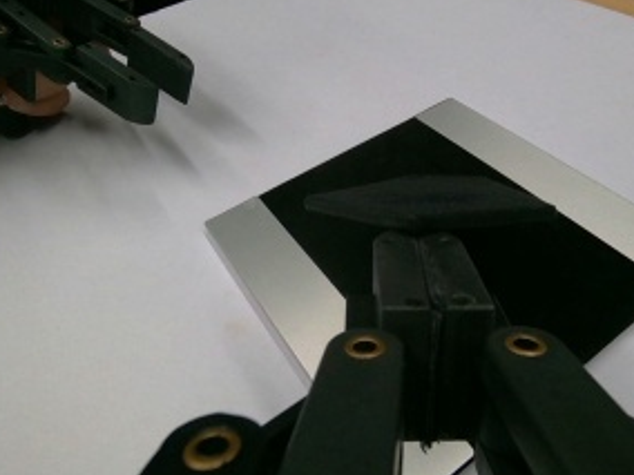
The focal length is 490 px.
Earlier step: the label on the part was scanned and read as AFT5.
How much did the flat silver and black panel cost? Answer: I can't tell its price from the photo.
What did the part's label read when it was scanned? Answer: AFT5
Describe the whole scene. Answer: A dark gripper with closed fingers reaches over a flat panel that has a black middle and silver ends, lying on a white surface. A thin dark piece with pointed ends is just beyond the fingertips. Another dark gripper is partly in view at the upper left.
The point at <592, 219>: more than 20 inches from the lens or not? Answer: no
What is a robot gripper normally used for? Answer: Grasping and moving objects.
